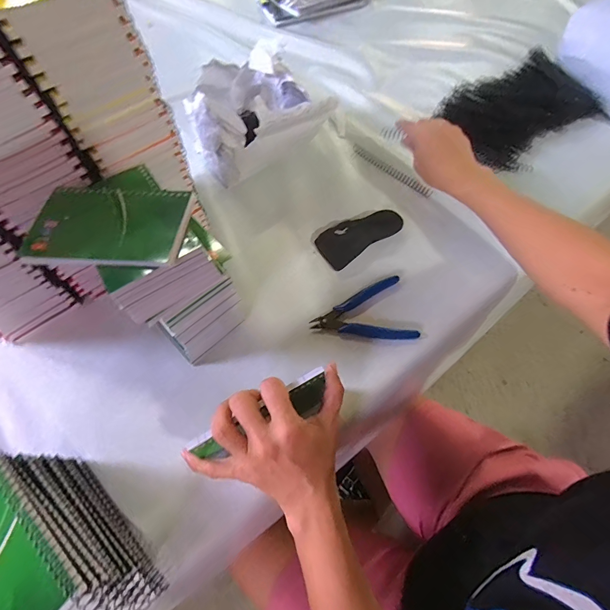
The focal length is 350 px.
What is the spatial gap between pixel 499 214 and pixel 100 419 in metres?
0.49

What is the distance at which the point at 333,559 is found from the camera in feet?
0.94

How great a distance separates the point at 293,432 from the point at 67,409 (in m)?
0.27

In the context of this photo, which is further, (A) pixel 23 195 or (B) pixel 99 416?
(B) pixel 99 416

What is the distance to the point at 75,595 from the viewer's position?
0.712 ft

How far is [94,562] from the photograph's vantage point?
248mm

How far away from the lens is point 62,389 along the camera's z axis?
1.317 ft

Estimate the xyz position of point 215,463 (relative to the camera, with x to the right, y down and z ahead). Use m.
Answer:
(-0.078, 0.137, 0.306)

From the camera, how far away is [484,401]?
1.14m

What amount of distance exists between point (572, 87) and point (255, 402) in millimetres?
674

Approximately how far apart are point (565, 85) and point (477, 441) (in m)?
0.56

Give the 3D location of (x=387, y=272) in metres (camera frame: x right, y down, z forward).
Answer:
(0.107, -0.042, 0.461)

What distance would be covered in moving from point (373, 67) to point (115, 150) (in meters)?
0.56

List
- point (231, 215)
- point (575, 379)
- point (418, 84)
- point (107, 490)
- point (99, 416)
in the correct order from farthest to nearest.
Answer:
1. point (575, 379)
2. point (418, 84)
3. point (231, 215)
4. point (99, 416)
5. point (107, 490)

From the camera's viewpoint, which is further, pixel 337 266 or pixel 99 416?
pixel 337 266

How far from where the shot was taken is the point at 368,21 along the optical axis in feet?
2.44

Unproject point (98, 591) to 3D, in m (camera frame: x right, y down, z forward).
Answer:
(-0.134, 0.186, 0.230)

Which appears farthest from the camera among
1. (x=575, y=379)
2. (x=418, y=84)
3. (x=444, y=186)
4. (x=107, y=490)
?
(x=575, y=379)

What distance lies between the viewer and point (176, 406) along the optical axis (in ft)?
1.28

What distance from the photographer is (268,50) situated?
0.48 metres

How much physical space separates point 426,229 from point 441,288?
0.09 meters

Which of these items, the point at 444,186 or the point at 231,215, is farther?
the point at 231,215

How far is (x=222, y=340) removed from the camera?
0.42 metres
